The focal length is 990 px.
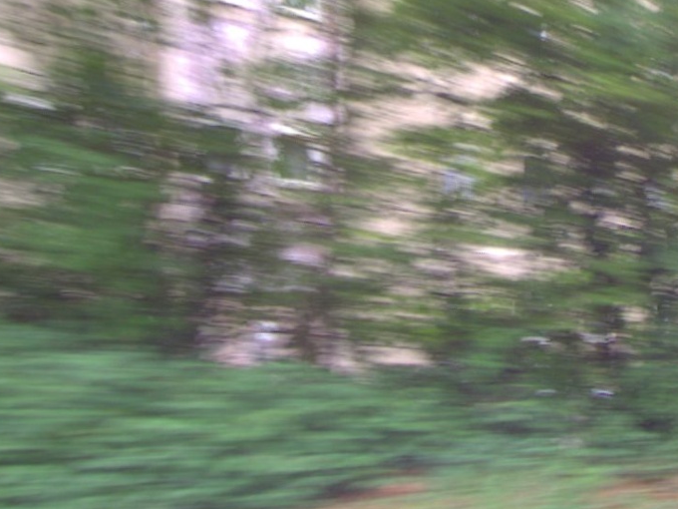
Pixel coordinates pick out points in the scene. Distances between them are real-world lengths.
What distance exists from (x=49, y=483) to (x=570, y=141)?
4.42 m

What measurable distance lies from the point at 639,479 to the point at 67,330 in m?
4.25

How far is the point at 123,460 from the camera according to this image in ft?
17.0

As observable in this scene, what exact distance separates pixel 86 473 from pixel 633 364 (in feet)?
12.8

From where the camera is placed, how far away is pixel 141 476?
212 inches

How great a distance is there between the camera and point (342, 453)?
235 inches

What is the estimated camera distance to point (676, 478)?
6.68 meters

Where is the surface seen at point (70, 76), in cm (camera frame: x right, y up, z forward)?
(-186, 119, 741)

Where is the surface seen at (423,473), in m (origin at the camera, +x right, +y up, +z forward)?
(0.57, -1.41, 6.53)

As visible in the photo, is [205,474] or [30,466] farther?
[205,474]

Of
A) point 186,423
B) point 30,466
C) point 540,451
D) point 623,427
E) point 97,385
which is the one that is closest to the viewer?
point 30,466

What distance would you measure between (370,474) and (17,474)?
2.58m

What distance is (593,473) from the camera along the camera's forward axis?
254 inches

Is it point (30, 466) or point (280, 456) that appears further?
point (280, 456)

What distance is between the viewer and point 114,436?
17.7 ft

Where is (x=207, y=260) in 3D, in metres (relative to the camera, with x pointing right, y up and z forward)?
(-0.94, -0.06, 7.45)

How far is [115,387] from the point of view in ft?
18.8

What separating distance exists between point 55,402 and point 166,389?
0.98 metres

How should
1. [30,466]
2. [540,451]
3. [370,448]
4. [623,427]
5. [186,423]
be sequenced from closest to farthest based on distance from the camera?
[30,466] → [186,423] → [370,448] → [540,451] → [623,427]

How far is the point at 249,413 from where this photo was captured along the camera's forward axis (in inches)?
234

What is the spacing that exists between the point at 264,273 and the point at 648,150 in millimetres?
3264

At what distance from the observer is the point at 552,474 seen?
21.8 ft

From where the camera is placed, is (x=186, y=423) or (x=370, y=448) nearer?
(x=186, y=423)
